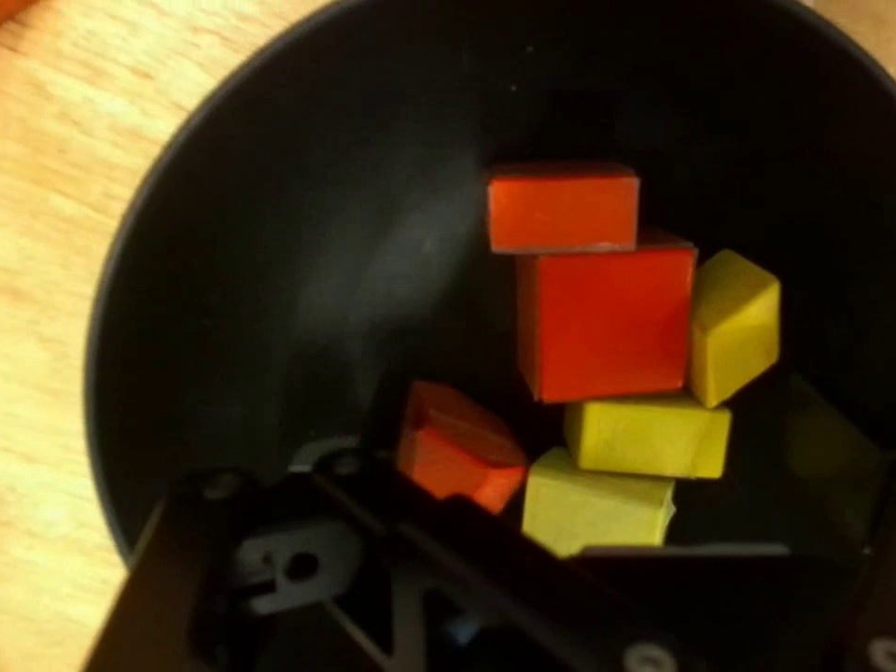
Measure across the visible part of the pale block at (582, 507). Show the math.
True size ≈ 3.4 cm
Endpoints: (525, 491), (664, 532)
Size in the image = √((664 - 525)² + (532 - 491)²) = 145 px
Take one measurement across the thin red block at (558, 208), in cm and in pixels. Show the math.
True size ≈ 3.2 cm
Endpoints: (486, 210), (637, 206)
Size in the image = √((637 - 486)² + (210 - 206)²) = 151 px
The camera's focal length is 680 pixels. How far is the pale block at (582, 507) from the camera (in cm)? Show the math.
Depth = focal length · true size / size in the image = 680 · 3.4 / 145 = 15.9 cm
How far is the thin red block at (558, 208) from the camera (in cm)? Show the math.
Depth = focal length · true size / size in the image = 680 · 3.2 / 151 = 14.4 cm
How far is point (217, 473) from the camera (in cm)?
10.7
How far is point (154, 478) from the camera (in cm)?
13.1
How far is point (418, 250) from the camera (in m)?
0.178
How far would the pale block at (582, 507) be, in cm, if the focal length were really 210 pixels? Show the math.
Depth = focal length · true size / size in the image = 210 · 3.4 / 145 = 4.9 cm
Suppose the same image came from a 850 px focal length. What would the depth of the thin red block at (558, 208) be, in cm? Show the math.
Depth = focal length · true size / size in the image = 850 · 3.2 / 151 = 18.0 cm
